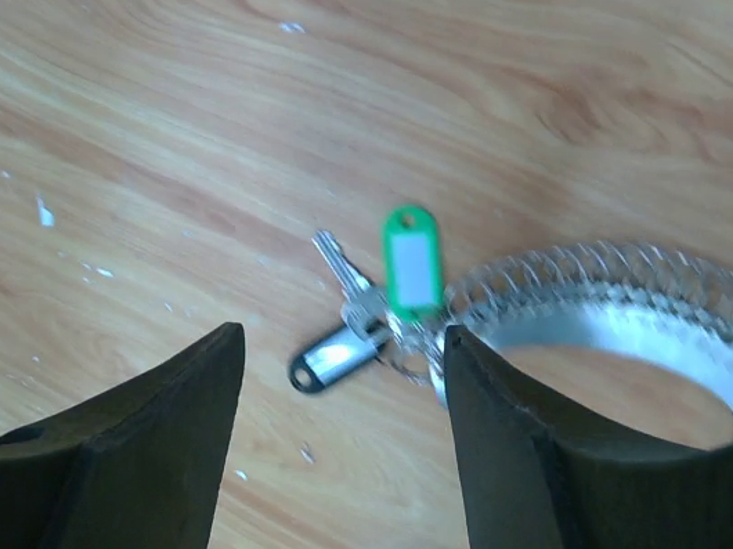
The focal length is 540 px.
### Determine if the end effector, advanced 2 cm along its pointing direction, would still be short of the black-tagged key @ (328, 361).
yes

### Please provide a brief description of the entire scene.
A silver key lies on a wood-grain surface together with a green tag and a black tag, near a translucent coiled cord and a pale curved band that extend to the right. Small pale flecks are scattered across the surface. Two dark gripper fingers appear at the lower edge of the view.

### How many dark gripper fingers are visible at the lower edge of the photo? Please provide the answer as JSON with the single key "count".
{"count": 2}

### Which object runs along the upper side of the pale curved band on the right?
A translucent coiled cord.

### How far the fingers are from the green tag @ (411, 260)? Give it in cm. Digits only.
7.8

